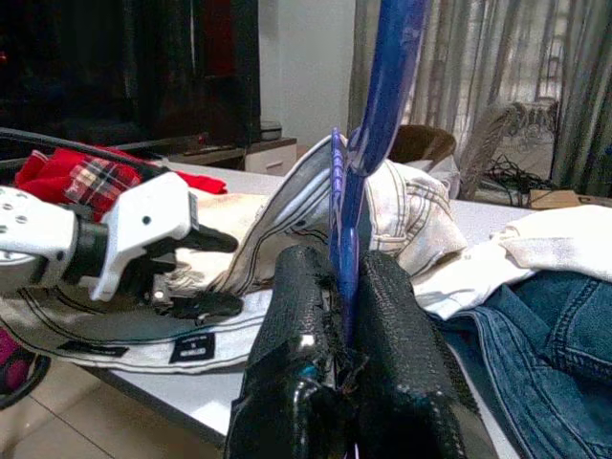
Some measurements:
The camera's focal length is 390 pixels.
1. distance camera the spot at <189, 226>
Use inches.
Close to 10.1 in.
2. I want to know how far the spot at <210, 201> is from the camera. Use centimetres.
Looks like 52.4 cm.
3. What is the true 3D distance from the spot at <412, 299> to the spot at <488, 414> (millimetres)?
~253 mm
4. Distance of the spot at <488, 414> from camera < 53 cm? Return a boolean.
true
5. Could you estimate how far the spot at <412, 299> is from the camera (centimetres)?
7.5 cm.
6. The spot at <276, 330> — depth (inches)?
Around 2.6 in.
